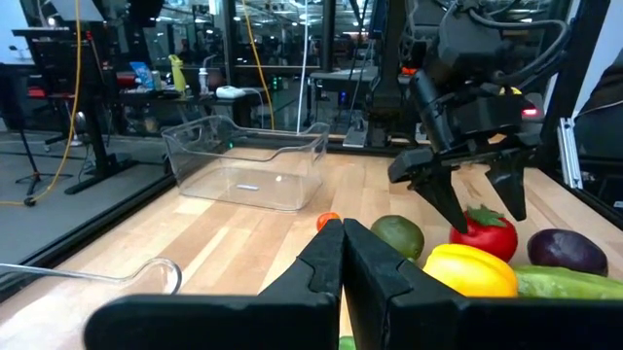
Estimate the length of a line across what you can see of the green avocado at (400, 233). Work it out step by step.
Real size ~ 6.1 cm
Edge pixels: (380, 218), (422, 249)
Apparent size = sqrt((422 - 380)**2 + (249 - 218)**2) = 52 px
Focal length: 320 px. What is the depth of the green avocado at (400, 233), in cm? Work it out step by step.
Depth = focal length * real size / apparent size = 320 * 6.1 / 52 = 37.5 cm
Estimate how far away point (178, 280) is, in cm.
34.2
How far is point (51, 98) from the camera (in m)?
2.153
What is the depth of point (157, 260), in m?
0.372
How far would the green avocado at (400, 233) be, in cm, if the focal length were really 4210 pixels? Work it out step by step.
Depth = focal length * real size / apparent size = 4210 * 6.1 / 52 = 493.9 cm
